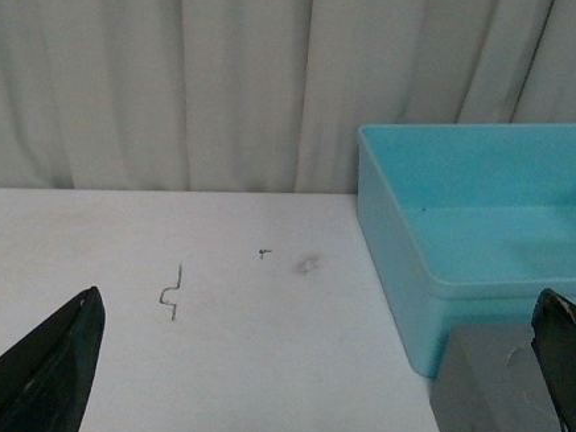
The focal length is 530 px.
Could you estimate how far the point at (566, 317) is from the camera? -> about 9.4 centimetres
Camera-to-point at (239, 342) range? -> about 43.5 centimetres
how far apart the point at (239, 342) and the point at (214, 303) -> about 5.0 centimetres
